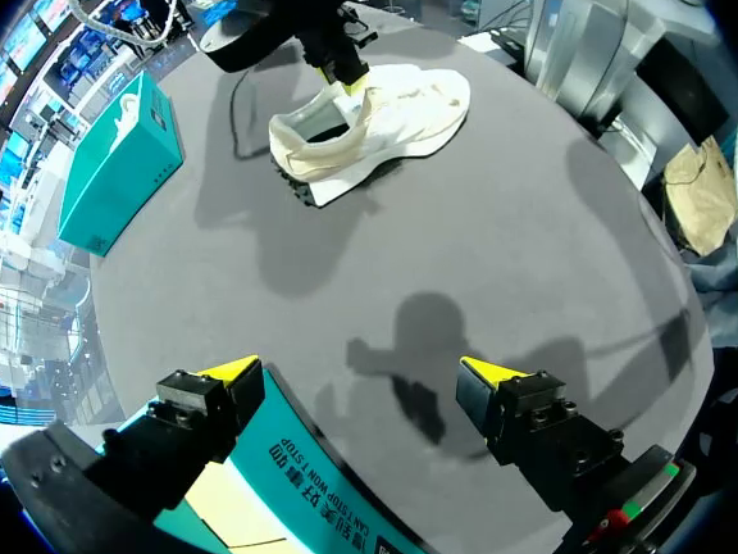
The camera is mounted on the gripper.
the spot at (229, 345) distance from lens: 30.3 cm.
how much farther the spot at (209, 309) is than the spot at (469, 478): 8.5 cm.
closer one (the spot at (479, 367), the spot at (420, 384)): The spot at (479, 367).
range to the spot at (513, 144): 31.5 cm.
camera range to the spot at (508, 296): 27.4 cm.
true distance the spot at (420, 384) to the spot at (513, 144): 34.1 cm.
